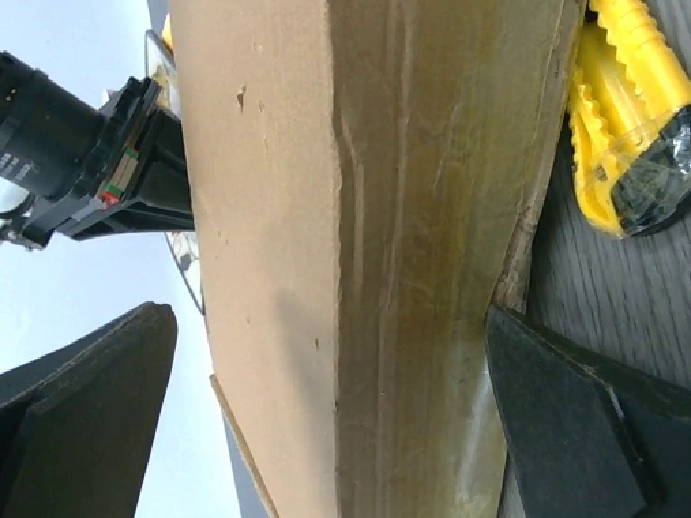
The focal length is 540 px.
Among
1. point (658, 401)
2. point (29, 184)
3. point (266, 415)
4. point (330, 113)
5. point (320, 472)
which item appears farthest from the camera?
point (29, 184)

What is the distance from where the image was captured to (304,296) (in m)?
0.140

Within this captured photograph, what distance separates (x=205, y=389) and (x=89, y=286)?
7.27 inches

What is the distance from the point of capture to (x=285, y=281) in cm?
15.3

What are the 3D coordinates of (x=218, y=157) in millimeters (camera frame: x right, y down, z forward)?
(-49, -39, 206)

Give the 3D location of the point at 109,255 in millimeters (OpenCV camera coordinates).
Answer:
(-282, -4, 635)

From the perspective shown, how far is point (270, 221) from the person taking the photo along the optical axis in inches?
6.22

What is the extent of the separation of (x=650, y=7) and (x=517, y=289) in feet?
0.232

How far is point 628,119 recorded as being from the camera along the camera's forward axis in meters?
0.113

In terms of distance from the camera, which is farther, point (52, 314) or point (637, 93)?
point (52, 314)

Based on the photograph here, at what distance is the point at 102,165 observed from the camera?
0.262 meters

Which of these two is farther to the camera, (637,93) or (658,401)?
(637,93)

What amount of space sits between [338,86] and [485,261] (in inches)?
2.23

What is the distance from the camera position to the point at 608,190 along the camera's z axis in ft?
0.387

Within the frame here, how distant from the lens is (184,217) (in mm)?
310

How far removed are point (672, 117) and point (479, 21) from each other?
43 millimetres

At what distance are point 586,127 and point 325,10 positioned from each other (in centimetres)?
6.6

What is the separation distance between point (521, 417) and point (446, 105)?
0.236ft

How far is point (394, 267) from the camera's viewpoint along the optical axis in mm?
121

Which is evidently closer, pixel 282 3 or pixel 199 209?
pixel 282 3

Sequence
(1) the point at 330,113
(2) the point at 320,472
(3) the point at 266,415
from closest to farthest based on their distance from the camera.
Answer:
1. (1) the point at 330,113
2. (2) the point at 320,472
3. (3) the point at 266,415

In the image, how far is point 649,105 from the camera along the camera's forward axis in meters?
0.109

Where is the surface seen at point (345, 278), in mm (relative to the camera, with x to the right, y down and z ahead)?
(0, 4, 119)
